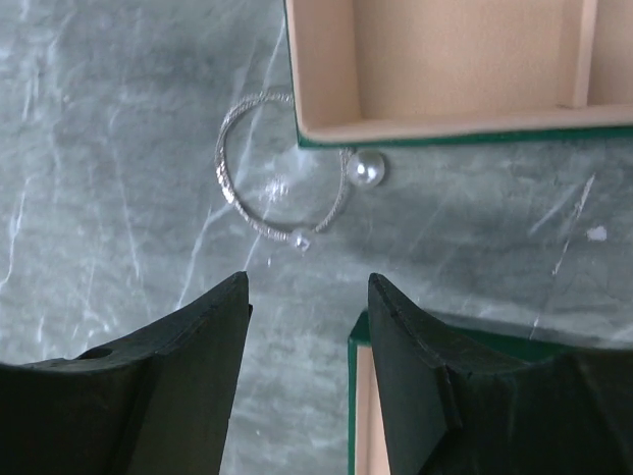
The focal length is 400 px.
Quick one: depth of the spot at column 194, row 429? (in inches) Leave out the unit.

3.5

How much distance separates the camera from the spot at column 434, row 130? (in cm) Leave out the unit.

9.7

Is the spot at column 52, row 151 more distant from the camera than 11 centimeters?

yes

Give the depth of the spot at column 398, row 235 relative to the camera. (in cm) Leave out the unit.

17.7

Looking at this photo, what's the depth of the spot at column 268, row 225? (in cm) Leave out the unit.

19.9

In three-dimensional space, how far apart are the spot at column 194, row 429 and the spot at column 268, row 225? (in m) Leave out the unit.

0.120

